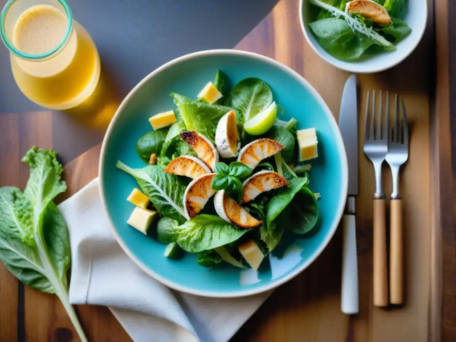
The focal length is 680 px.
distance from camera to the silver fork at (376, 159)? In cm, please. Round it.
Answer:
69 centimetres.
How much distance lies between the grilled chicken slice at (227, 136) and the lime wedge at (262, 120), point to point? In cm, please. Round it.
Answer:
4 centimetres.
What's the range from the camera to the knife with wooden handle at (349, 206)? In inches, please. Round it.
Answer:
27 inches.
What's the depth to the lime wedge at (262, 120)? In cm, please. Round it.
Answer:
65 centimetres.
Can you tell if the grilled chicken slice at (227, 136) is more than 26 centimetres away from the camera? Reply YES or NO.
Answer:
YES.
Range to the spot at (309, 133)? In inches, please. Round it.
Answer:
26 inches.
